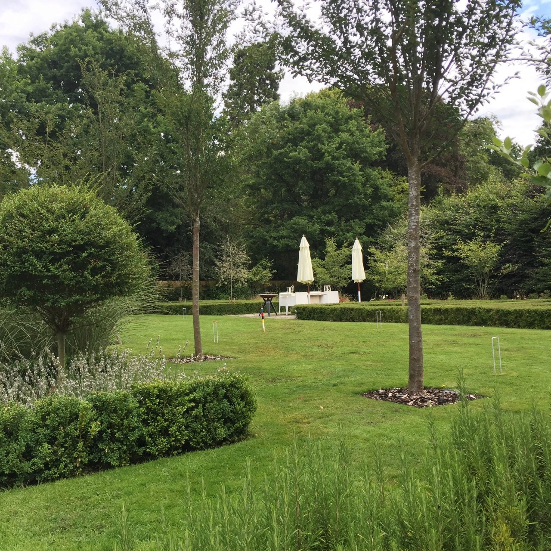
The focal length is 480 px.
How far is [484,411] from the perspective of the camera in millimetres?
2531

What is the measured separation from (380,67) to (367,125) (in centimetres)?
2596

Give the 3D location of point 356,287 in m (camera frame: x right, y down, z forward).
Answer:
(4.89, 0.74, 29.06)

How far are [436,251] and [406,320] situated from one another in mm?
9514

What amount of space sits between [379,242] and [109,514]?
25695 mm

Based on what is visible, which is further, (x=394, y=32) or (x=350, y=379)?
(x=350, y=379)

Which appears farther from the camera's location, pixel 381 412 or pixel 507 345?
pixel 507 345

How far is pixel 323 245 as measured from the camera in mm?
29094

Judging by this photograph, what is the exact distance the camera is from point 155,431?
4434 millimetres

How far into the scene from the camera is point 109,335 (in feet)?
26.6

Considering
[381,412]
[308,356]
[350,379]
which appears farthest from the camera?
[308,356]

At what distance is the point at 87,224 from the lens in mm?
6031

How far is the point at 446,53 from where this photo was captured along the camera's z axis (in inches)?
237

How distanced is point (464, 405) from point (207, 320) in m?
15.8

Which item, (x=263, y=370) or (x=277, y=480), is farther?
(x=263, y=370)

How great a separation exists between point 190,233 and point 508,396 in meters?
23.4

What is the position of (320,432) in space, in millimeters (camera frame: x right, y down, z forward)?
(444, 1539, 4691)

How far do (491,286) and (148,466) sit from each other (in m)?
20.1

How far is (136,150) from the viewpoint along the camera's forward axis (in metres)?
19.2

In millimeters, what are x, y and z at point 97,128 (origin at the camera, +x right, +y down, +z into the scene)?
(-6535, -5397, 17609)

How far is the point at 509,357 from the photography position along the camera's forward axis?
8.39m

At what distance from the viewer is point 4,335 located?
24.0 feet

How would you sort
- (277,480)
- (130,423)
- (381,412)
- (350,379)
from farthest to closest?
(350,379)
(381,412)
(130,423)
(277,480)
